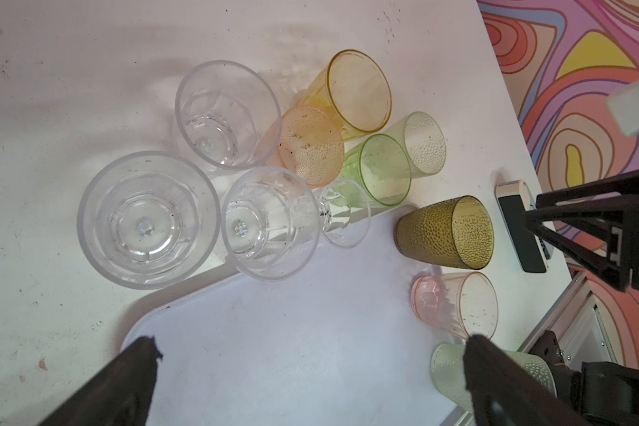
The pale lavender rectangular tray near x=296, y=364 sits 26.4 centimetres from the gripper's fingertips.
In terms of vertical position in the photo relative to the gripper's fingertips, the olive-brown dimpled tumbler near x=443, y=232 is further up.
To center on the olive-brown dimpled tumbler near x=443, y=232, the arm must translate right.
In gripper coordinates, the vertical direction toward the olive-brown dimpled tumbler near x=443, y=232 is down.
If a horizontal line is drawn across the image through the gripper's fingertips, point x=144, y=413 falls below it.
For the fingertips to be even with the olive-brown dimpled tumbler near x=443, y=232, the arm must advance 22.2 centimetres.
